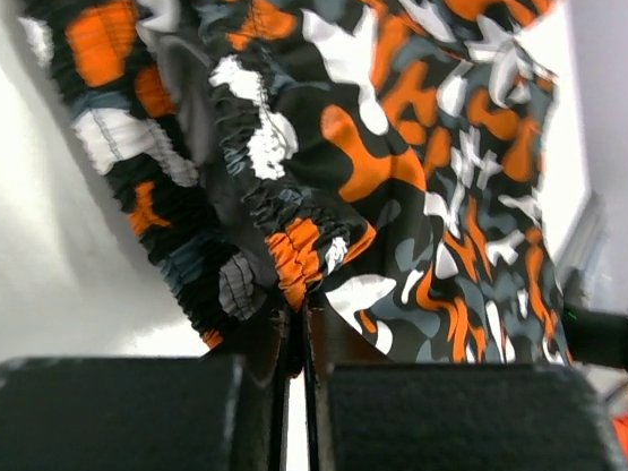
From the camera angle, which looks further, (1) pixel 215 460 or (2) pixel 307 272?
(2) pixel 307 272

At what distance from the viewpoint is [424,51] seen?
10.49 inches

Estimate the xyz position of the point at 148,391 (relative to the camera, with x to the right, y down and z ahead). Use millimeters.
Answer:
(-12, 11, 29)

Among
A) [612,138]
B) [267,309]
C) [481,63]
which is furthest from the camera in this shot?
[612,138]

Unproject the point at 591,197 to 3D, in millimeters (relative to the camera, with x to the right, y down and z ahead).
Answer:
(429, -59, 677)

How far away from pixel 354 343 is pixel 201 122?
0.074 metres

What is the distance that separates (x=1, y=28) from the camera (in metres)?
0.112

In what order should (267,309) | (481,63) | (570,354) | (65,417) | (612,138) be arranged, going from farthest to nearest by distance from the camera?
(612,138) → (570,354) → (481,63) → (267,309) → (65,417)

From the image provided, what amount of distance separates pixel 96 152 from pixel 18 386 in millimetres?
112

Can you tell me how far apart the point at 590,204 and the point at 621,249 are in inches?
3.54

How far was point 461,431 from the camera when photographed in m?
0.028

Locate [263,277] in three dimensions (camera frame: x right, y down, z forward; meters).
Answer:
(-0.016, 0.013, 0.130)

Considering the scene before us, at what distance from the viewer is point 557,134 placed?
55.2cm

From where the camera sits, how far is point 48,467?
0.026 m

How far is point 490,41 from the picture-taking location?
11.97 inches

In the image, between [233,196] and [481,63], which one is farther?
[481,63]

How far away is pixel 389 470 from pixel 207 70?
0.370ft

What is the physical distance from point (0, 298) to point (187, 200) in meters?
0.058

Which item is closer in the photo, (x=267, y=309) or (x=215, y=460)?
(x=215, y=460)

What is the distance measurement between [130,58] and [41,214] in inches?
2.12

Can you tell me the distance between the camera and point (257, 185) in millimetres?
114

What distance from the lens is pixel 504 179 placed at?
0.343 m

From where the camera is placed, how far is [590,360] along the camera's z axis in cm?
47.3
